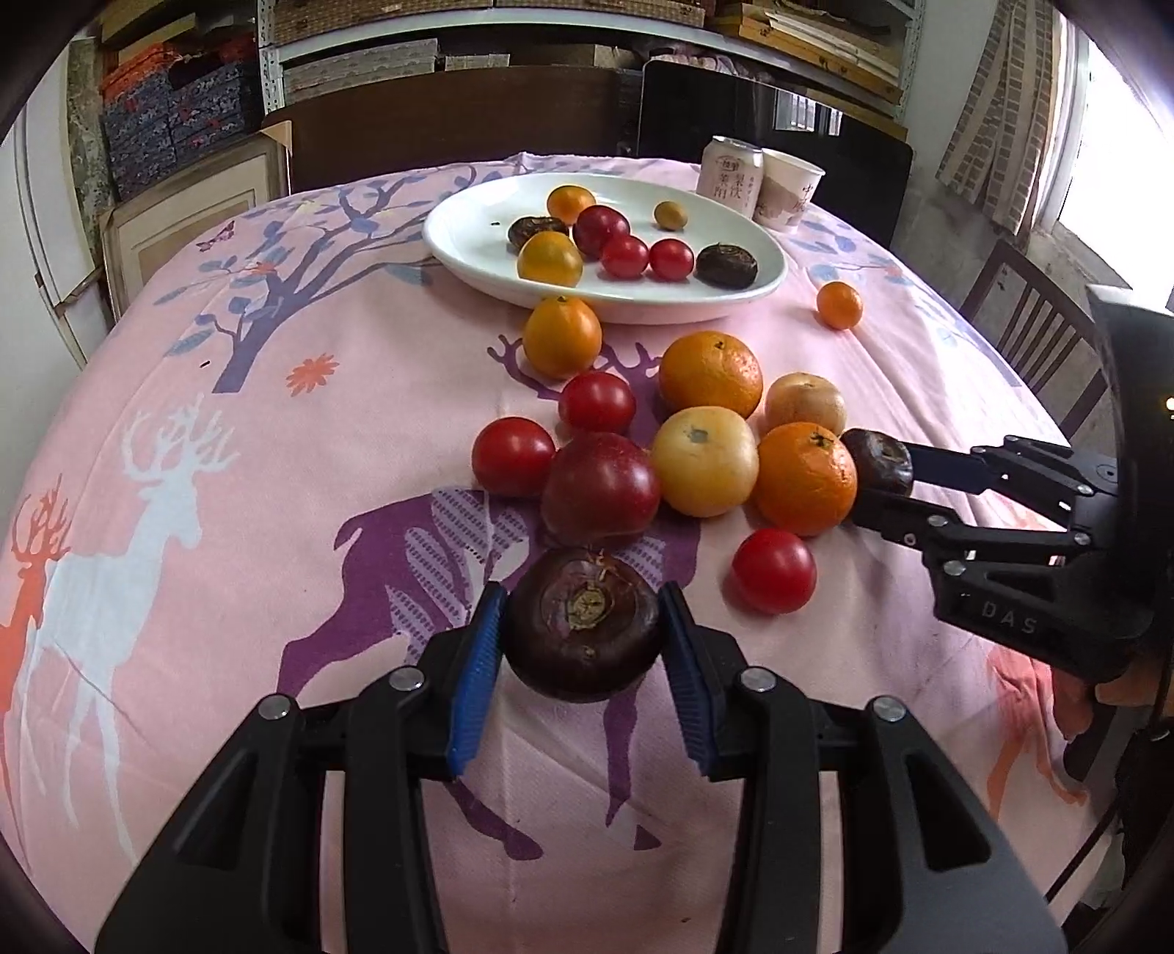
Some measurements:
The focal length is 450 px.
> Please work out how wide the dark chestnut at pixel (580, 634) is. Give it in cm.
About 3.9 centimetres, judging by the image.
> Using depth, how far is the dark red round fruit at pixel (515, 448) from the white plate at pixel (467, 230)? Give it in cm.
Around 23.5 centimetres, point to point.
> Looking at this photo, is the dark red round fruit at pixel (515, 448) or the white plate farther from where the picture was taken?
The white plate, I'd say.
